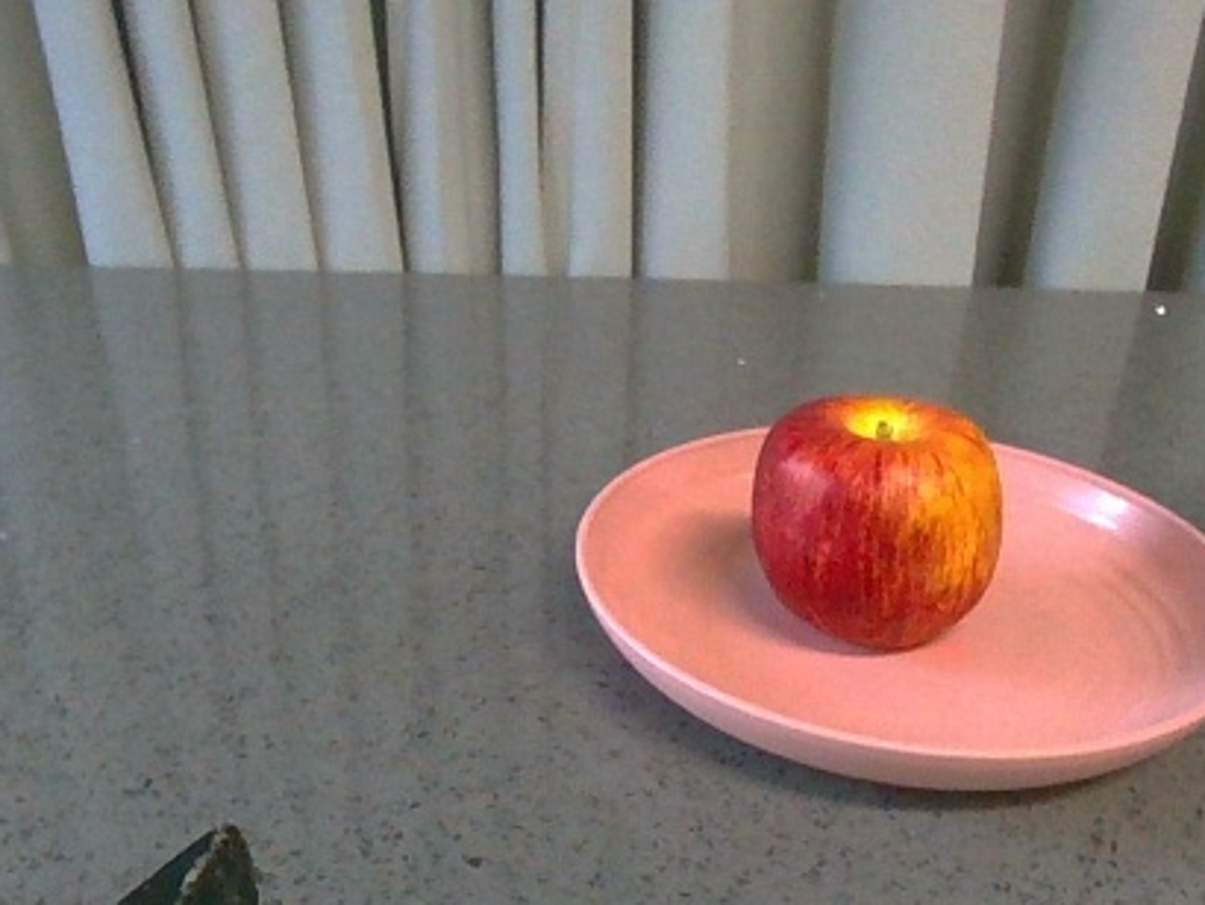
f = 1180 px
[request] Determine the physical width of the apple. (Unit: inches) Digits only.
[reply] 2.7
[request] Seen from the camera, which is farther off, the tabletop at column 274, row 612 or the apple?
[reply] tabletop
